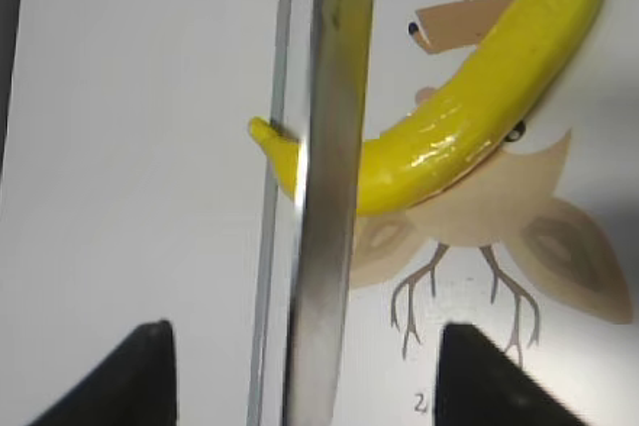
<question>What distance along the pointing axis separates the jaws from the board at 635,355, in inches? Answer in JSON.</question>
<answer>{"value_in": 5.9}</answer>
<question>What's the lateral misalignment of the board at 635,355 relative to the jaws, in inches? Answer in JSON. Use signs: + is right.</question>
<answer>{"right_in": 5.5}</answer>
